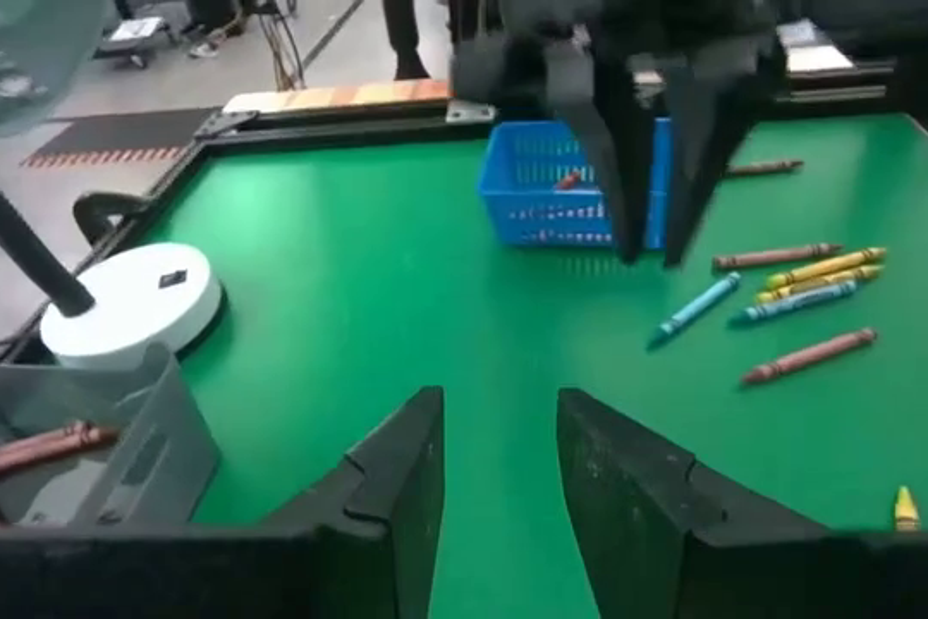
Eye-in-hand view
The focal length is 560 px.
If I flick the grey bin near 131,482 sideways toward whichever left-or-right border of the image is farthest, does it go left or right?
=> right
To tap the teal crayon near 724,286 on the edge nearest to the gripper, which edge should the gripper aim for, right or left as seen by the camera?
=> left
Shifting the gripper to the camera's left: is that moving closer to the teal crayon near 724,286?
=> no
